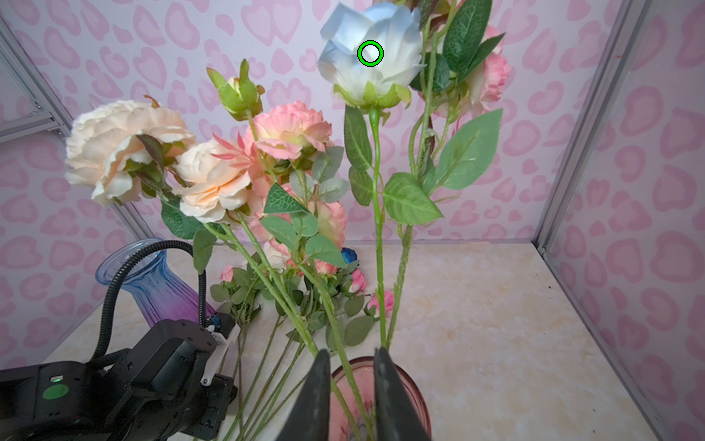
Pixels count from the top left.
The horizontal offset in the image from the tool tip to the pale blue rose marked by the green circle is 14 mm to the right.
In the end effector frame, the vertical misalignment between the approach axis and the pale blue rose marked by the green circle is 106 mm up.
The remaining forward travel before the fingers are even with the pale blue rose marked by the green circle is 116 mm.
